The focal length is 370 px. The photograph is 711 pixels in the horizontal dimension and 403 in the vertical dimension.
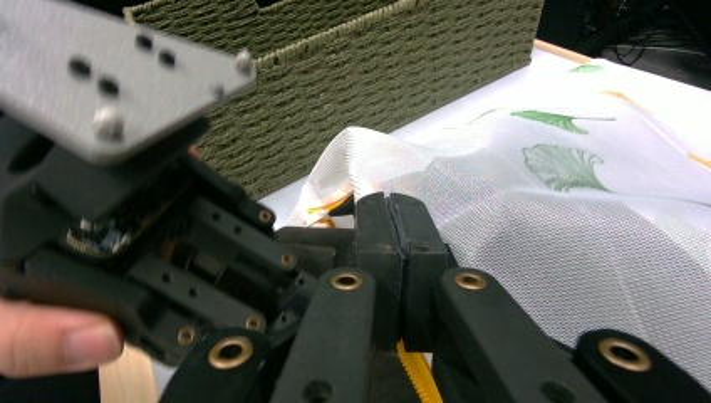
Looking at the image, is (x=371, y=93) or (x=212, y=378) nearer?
(x=212, y=378)

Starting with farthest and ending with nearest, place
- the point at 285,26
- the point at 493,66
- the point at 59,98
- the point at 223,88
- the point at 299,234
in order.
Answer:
the point at 285,26 → the point at 493,66 → the point at 299,234 → the point at 223,88 → the point at 59,98

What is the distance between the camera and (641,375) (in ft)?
0.201

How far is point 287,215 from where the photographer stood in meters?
0.317

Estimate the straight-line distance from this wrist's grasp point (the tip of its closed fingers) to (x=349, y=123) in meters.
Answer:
0.234

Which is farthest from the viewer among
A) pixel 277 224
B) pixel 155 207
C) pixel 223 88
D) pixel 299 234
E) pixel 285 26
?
pixel 285 26

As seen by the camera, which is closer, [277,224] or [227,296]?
[227,296]

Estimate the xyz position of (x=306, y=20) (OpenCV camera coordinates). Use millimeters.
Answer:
(-67, -247, 499)

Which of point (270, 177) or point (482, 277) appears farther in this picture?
point (270, 177)

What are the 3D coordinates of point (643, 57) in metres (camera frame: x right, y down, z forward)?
(1.123, -0.556, 1.408)

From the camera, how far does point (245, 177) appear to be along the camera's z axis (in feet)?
1.022

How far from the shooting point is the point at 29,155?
0.083 meters

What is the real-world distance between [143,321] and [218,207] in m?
0.063

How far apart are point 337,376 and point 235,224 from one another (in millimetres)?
94

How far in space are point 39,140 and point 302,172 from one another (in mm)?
262

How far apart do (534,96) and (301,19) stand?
12.47 inches

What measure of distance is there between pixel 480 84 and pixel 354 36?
6.87 inches

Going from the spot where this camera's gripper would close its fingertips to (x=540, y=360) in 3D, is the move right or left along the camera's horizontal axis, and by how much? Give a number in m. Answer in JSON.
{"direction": "right", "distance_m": 0.023}

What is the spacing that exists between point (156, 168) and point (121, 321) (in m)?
0.044

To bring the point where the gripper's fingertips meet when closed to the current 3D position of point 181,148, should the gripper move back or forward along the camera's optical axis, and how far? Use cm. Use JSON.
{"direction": "back", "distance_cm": 2.6}

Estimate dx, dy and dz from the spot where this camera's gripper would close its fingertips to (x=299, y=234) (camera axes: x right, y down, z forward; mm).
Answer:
(-36, 10, 67)

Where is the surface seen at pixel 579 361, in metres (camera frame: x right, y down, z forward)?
(0.042, 0.030, 0.067)

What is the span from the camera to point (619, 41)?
4.643 feet

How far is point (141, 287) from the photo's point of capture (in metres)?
0.095

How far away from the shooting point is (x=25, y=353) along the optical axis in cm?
8.8

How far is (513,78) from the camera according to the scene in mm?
402

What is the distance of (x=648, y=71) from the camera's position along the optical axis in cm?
135.7
